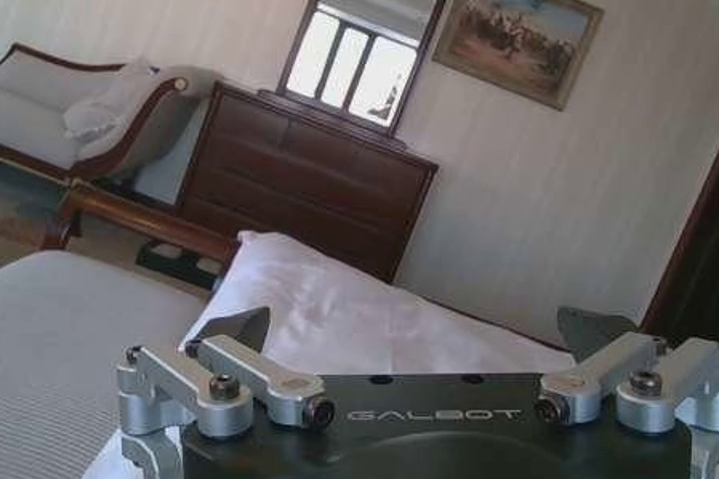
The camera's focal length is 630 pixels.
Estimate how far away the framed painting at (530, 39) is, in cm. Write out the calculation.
Real span: about 80.8 cm
Opposite edges: (450, 7), (582, 60)
Apparent span = sqrt((582 - 450)^2 + (60 - 7)^2) = 142 px
Depth = focal length * real span / apparent span = 630 * 80.8 / 142 = 358.5 cm
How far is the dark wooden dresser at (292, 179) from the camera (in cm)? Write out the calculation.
Real span: about 114.5 cm
Opposite edges: (195, 147), (415, 220)
Apparent span = sqrt((415 - 195)^2 + (220 - 147)^2) = 232 px
Depth = focal length * real span / apparent span = 630 * 114.5 / 232 = 310.9 cm
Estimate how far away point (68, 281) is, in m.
1.389
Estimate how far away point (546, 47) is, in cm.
355.3
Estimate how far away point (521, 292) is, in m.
3.720
